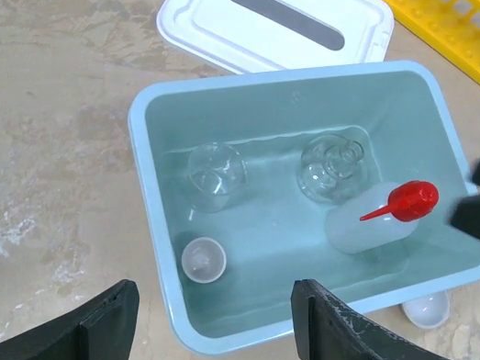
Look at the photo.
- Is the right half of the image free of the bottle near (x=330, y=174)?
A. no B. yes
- A
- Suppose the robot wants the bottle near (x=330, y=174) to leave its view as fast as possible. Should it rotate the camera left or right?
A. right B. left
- B
